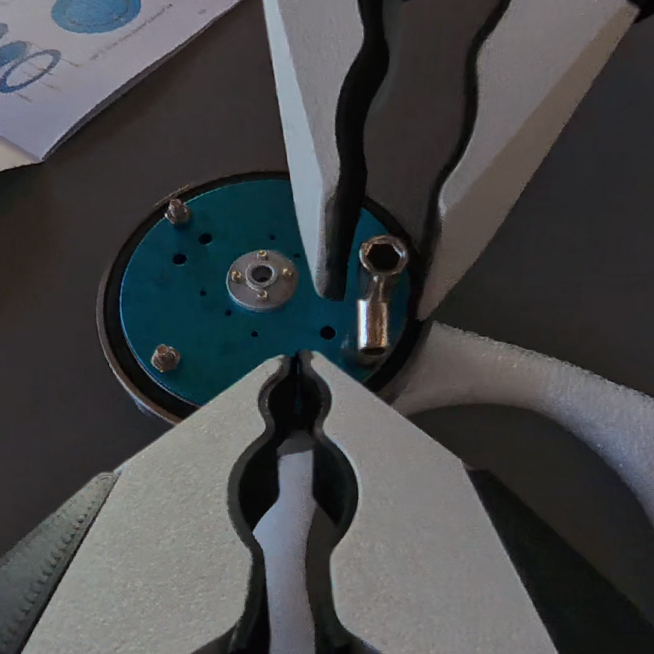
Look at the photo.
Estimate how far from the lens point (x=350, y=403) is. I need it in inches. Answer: 4.4 inches.
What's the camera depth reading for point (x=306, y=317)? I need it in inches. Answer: 6.5 inches.
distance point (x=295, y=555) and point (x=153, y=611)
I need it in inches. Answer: 3.5 inches.
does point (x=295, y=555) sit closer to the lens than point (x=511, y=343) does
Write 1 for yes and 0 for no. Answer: 1
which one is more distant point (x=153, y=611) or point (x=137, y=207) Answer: Point (x=137, y=207).
